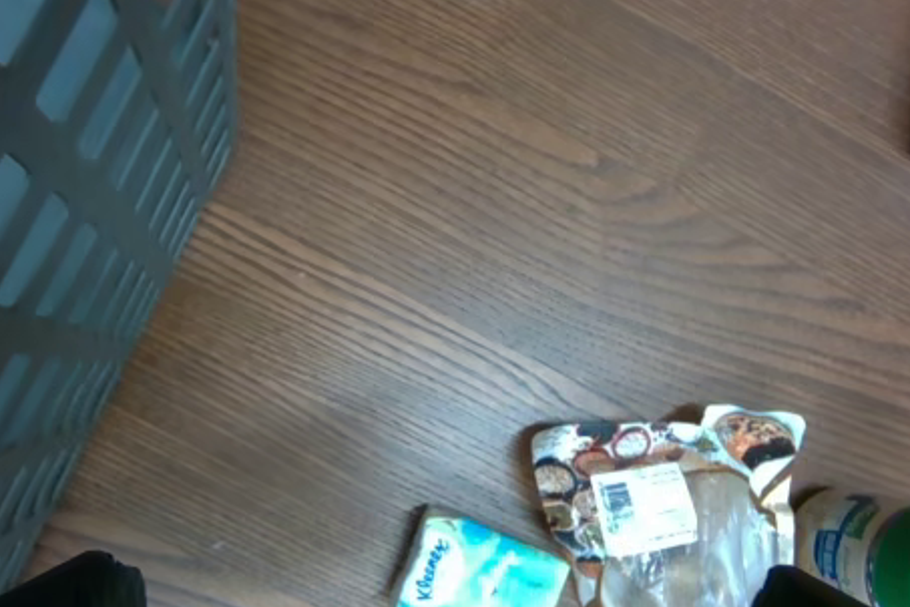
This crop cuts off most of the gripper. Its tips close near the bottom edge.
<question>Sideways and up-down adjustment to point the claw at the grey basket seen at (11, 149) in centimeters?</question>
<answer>left 8.1 cm; up 5.4 cm</answer>
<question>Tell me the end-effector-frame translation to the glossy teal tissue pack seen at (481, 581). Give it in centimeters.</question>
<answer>right 2.0 cm; down 15.8 cm; forward 16.2 cm</answer>
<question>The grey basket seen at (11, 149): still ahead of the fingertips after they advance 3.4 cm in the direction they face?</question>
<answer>yes</answer>
